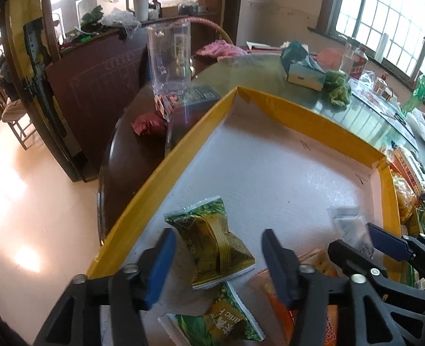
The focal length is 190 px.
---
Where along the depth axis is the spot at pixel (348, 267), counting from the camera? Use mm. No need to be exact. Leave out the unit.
86
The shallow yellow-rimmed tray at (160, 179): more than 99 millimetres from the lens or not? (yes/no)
yes
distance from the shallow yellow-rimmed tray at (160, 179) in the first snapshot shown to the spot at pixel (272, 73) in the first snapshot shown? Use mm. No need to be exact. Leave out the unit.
384
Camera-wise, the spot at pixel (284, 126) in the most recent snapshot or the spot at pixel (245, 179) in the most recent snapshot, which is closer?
spot at pixel (245, 179) in the most recent snapshot
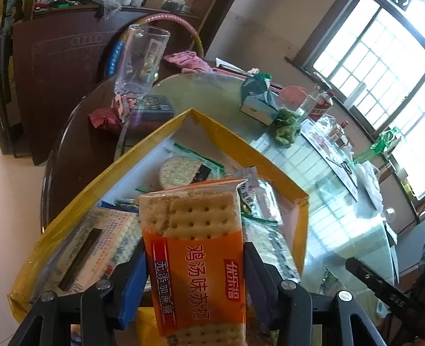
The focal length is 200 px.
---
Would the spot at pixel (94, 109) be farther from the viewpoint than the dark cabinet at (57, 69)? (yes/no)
no
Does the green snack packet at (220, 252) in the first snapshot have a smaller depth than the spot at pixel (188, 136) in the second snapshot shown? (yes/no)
yes
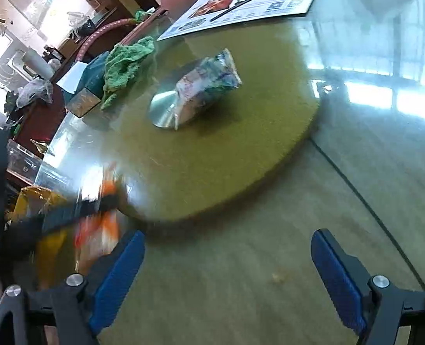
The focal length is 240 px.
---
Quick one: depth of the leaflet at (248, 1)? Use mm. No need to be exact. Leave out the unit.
340
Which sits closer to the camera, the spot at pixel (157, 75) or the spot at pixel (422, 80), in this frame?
spot at pixel (422, 80)
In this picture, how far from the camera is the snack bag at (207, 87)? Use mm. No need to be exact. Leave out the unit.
227
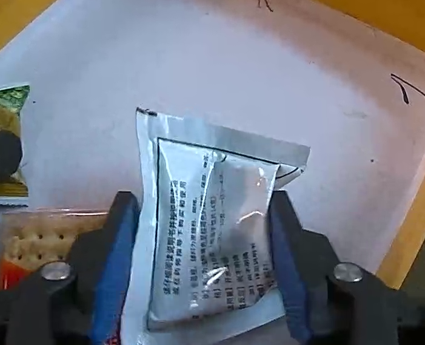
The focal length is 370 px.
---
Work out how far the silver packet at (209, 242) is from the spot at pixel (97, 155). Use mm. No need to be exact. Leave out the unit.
77
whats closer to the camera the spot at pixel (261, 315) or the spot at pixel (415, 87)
spot at pixel (261, 315)
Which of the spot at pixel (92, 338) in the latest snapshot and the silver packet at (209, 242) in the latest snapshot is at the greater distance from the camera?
silver packet at (209, 242) in the latest snapshot
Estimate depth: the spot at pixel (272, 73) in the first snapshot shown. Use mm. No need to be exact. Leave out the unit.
380
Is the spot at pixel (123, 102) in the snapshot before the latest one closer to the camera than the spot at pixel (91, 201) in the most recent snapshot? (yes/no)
no
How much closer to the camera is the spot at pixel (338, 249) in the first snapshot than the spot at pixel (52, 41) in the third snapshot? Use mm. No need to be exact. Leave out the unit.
1003
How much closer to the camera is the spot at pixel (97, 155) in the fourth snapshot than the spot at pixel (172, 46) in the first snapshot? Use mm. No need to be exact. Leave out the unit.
112
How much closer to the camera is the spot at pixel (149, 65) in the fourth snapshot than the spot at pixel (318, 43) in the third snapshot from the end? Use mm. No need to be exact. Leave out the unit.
1076
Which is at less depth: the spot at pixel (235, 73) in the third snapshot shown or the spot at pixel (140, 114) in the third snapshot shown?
spot at pixel (235, 73) in the third snapshot shown
